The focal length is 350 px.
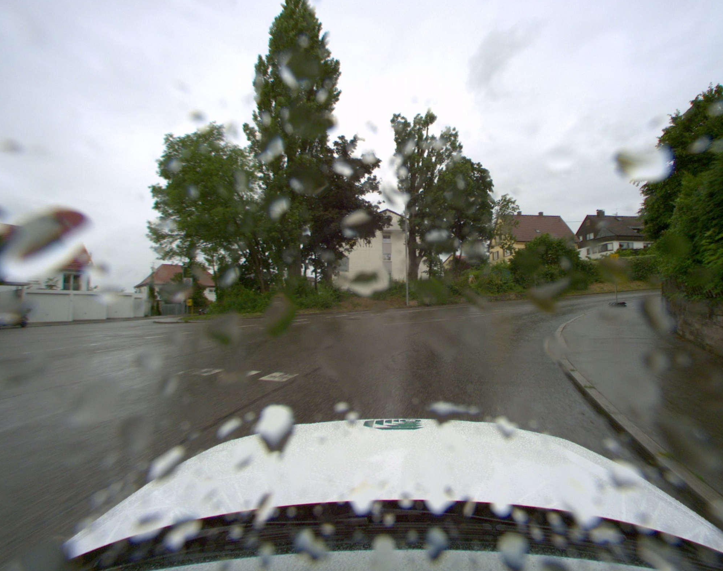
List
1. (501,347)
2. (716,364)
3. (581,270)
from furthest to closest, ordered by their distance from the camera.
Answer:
(581,270) → (501,347) → (716,364)

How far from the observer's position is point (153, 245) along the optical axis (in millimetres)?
26850

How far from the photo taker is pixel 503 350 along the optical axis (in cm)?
799

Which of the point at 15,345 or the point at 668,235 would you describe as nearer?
the point at 668,235

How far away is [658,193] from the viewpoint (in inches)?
652

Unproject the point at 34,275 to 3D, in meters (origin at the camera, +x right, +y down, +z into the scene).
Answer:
(-33.82, -1.02, 39.44)

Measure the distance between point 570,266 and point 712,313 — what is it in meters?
32.4

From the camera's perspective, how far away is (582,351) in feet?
23.1

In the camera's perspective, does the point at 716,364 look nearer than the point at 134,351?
Yes

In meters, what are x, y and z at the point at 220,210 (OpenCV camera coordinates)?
(-7.85, -4.18, 20.49)

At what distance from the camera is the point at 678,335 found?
8.08 metres

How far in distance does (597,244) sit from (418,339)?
62.9 m

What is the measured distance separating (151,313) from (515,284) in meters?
45.0

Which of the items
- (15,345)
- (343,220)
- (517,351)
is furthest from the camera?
(343,220)

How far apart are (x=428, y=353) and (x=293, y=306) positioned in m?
15.9

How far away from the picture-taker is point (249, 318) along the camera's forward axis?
21407 mm

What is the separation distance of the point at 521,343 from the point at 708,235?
175 inches

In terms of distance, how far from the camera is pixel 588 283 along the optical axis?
3334 cm

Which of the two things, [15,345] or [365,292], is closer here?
[15,345]

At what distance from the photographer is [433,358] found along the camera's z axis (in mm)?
7241

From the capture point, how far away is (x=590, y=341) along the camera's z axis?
8.11 meters

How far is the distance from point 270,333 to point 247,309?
12896 millimetres

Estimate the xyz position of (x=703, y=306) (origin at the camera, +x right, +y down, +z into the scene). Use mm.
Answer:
(6948, 408, 6641)
